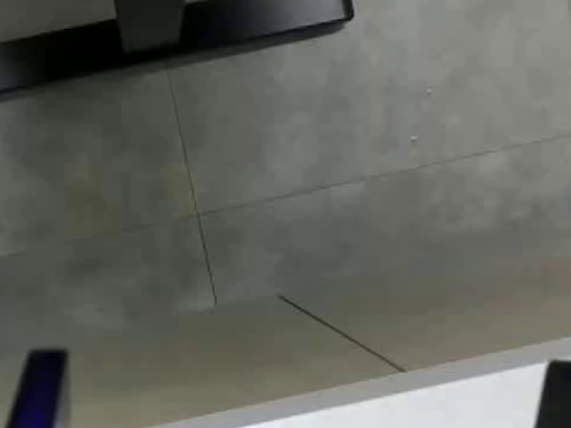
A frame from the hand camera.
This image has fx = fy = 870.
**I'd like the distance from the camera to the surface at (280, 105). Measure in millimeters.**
1388 mm.

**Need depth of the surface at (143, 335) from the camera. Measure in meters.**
1.084 m.

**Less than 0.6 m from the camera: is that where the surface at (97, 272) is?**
No.

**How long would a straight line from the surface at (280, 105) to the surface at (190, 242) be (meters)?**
0.254 m.

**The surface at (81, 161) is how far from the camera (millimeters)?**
1344 mm.

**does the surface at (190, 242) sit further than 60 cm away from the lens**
Yes.

